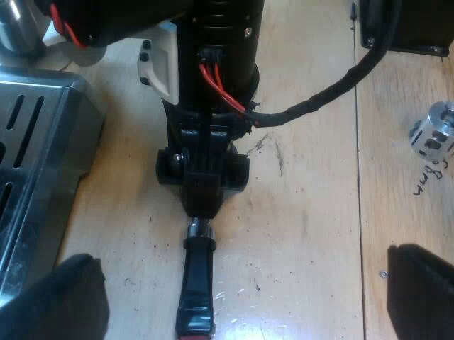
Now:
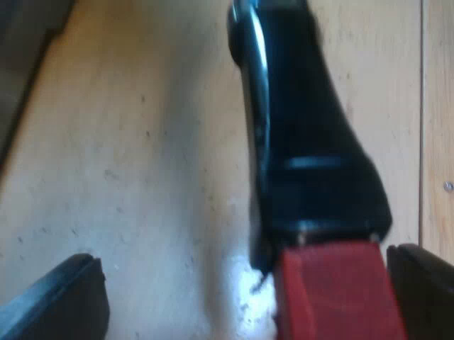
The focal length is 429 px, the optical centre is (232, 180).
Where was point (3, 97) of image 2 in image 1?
[51, 234]
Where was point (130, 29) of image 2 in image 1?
[138, 165]
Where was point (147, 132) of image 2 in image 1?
[154, 245]
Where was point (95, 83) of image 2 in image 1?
[114, 210]
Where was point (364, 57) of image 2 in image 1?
[314, 174]
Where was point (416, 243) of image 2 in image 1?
[361, 320]
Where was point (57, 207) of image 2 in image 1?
hidden
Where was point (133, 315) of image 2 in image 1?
out of view
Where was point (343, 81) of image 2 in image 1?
[299, 194]
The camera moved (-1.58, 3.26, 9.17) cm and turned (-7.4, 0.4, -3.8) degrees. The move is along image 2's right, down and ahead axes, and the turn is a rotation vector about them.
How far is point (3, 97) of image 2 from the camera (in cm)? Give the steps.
Same point in image 1: (51, 234)
Lens distortion: small
With the camera's turn undone = (51, 234) rotated by (7.4, -0.4, 3.8) degrees = (47, 166)
Parallax in y = 166 - 97 = 69 px
Pixels from centre = 166 - 180 = -14 px
Depth = (focal length × move down - pixels from centre × move ahead) / parallax = (429 × 3.26 - (-14) × 9.17) / 69 = (1398.54 - (-128.38)) / 69 = 1526.92 / 69 = 22.1 cm
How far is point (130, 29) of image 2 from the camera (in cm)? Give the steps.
Same point in image 1: (138, 165)
Lens distortion: small
With the camera's turn undone = (138, 165) rotated by (7.4, -0.4, 3.8) degrees = (137, 102)
Parallax in y = 102 - 29 = 73 px
Pixels from centre = 102 - 180 = -78 px
Depth = (focal length × move down - pixels from centre × move ahead) / parallax = (429 × 3.26 - (-78) × 9.17) / 73 = (1398.54 - (-715.26)) / 73 = 2113.8 / 73 = 29.0 cm
